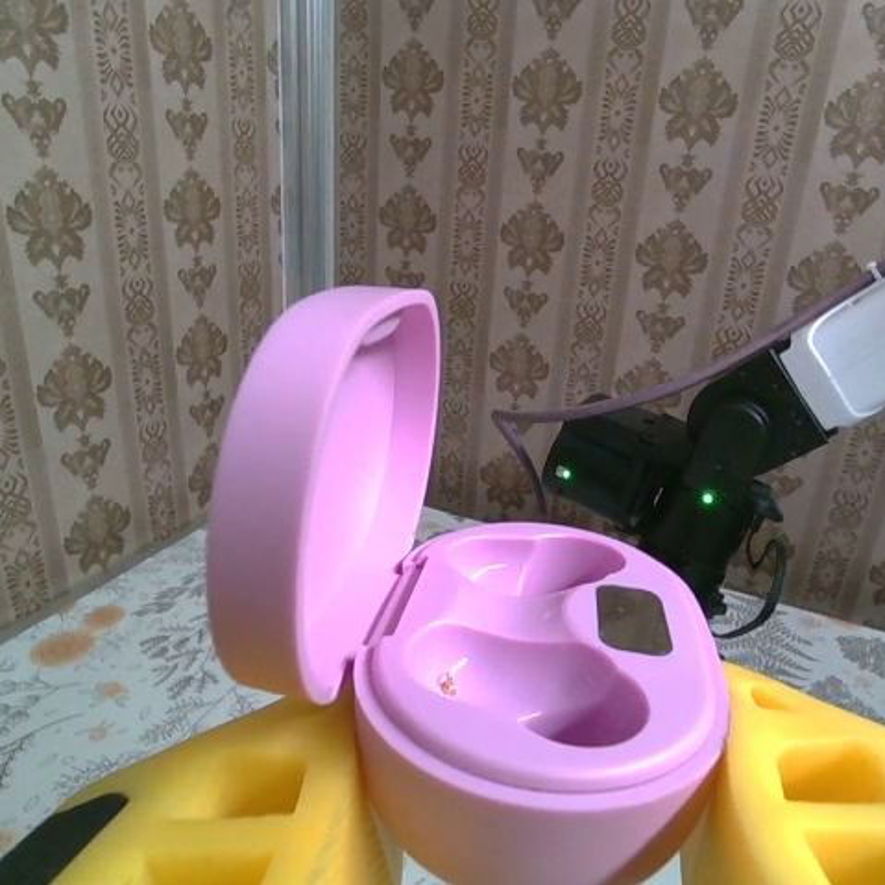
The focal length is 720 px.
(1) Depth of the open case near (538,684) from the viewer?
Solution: 80 mm
